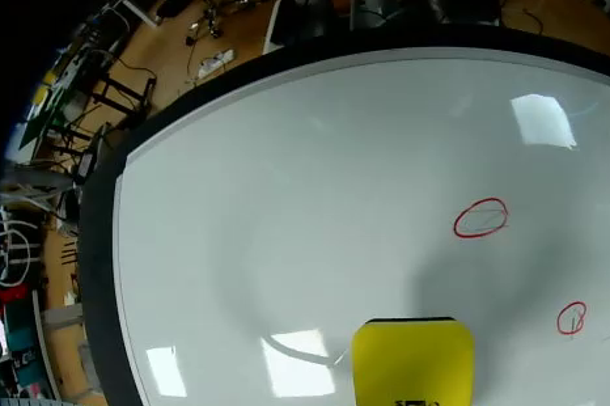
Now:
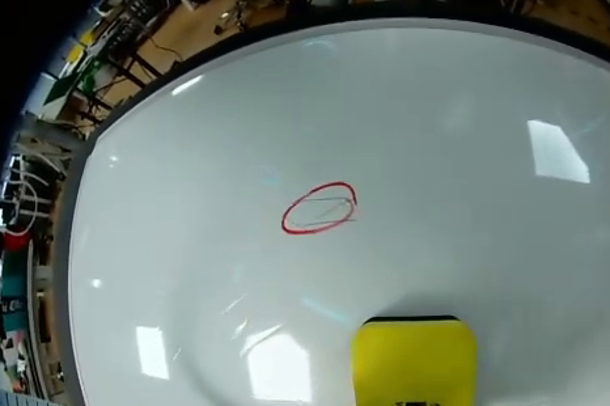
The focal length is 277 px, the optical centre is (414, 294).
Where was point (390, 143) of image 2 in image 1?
[518, 169]
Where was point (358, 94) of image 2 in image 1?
[483, 126]
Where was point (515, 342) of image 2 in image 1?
[599, 295]
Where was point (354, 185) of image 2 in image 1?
[501, 200]
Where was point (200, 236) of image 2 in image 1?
[363, 244]
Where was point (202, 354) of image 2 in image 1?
hidden
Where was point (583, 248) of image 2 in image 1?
out of view
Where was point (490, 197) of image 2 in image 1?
[579, 206]
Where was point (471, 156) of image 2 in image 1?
[565, 178]
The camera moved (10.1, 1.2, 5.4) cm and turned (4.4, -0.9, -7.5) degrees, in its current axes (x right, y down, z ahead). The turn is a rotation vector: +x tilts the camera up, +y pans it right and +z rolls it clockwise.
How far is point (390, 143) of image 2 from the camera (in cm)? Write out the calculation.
Match in image 1: (518, 169)
Lens distortion: too large to triangulate
Depth ≈ 12.8 cm
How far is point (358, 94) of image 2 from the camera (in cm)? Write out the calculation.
Match in image 1: (483, 126)
Lens distortion: too large to triangulate
Depth ≈ 12.6 cm
